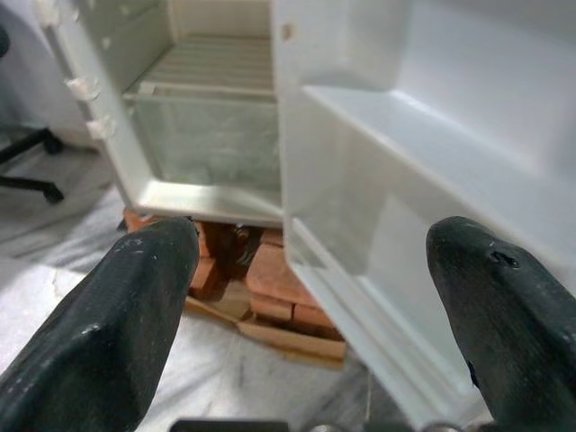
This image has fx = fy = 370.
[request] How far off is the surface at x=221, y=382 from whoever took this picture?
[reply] approx. 76.0 cm
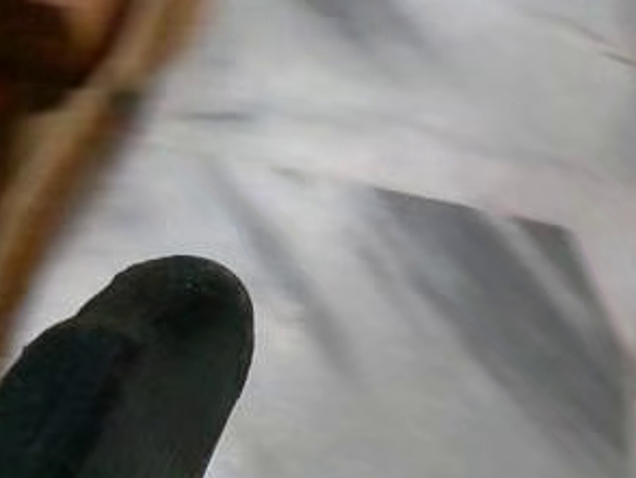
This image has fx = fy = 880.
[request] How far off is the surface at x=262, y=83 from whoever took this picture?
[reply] approx. 89.3 cm
